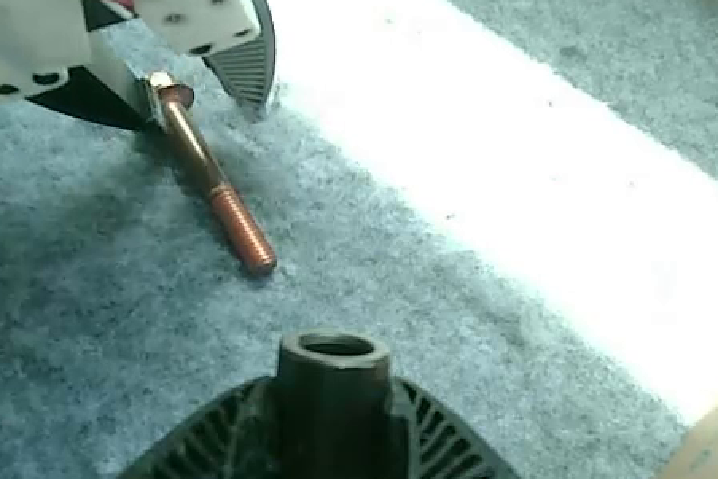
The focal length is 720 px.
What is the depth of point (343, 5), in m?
0.282
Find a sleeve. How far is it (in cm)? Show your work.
Position in the image: (331, 476)
Endpoints: (276, 444), (387, 457)
Size in the image = √((387 - 276)² + (457 - 444)²) = 112 px
Physical size ≈ 1.9 cm
Distance from the camera = focal length · physical size / size in the image = 720 · 1.9 / 112 = 12.2 cm
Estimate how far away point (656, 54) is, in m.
0.299
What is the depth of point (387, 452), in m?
0.122
